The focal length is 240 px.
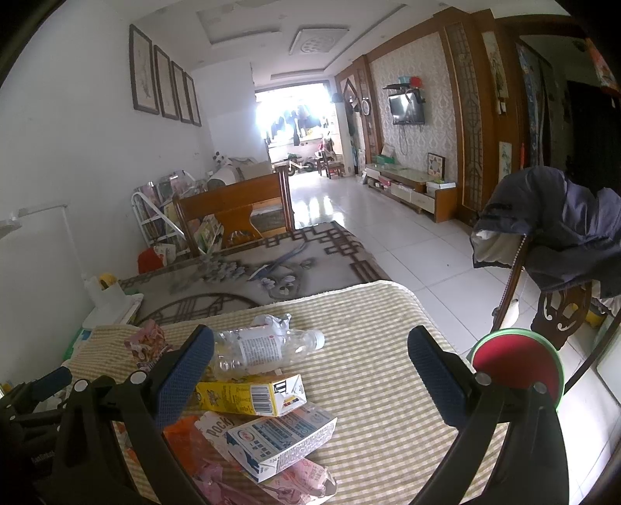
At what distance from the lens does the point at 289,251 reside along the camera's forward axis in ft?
2.154

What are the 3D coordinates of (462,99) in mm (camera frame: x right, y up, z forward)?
(1474, 1584, 1570)

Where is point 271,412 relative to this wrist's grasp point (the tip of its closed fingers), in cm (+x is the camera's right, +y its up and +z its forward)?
(-3.9, -10.7, 6.3)

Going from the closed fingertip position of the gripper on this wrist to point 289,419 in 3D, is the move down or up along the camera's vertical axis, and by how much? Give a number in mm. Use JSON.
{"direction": "down", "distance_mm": 127}

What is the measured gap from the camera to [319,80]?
13.632 feet

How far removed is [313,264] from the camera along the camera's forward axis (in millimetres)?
580

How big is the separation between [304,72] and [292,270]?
4.892 metres

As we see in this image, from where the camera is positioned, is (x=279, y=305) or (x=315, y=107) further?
(x=315, y=107)

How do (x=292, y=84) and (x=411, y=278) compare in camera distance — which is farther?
(x=292, y=84)

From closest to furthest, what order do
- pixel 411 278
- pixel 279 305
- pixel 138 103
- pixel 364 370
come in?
pixel 364 370
pixel 279 305
pixel 138 103
pixel 411 278

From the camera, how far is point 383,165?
3.432m

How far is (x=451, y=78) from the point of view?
1.540m

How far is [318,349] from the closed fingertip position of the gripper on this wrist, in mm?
244

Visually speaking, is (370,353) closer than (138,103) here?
Yes

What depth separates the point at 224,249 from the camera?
29.80 inches

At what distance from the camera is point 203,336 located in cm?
9.6

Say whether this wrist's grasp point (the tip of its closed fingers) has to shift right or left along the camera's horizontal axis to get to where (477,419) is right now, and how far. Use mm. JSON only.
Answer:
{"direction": "right", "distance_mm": 47}

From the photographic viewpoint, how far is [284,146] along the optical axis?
493.1cm

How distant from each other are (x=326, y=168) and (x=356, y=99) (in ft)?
5.369

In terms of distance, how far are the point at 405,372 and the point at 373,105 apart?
4146 millimetres

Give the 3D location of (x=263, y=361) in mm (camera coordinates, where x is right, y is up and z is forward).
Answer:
(-56, -118, 260)

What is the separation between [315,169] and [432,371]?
5634 mm

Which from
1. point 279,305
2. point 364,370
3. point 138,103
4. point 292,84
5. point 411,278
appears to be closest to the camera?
point 364,370

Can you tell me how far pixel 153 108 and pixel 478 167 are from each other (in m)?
2.842

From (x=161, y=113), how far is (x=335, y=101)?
394.7 centimetres

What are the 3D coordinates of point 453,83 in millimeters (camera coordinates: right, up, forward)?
(1412, 1771, 1549)

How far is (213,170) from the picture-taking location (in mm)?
3057
